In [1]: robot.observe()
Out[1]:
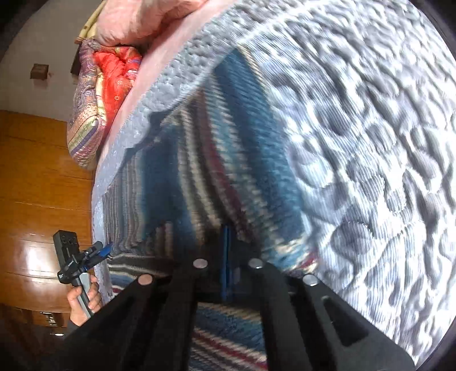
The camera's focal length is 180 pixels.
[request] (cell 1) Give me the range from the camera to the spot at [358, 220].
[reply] approximately 8.4 cm
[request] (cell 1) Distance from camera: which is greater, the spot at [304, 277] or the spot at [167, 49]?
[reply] the spot at [167, 49]
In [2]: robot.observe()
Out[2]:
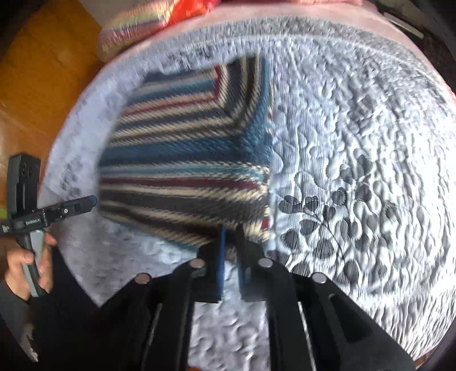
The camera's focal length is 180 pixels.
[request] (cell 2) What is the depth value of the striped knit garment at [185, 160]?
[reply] approximately 15.9 cm
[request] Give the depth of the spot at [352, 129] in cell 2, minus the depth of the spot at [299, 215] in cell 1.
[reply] 9.1 cm
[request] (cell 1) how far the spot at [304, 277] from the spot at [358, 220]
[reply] approximately 4.9 cm
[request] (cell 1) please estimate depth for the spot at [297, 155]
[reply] approximately 11.3 cm
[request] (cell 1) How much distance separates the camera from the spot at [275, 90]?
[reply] approximately 12.9 cm
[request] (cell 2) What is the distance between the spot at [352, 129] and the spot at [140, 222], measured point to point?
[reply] approximately 29.5 cm
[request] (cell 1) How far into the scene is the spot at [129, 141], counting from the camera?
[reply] approximately 40.0 cm
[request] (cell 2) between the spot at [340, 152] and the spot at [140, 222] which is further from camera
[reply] the spot at [340, 152]
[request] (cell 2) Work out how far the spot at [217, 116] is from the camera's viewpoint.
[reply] approximately 16.6 cm
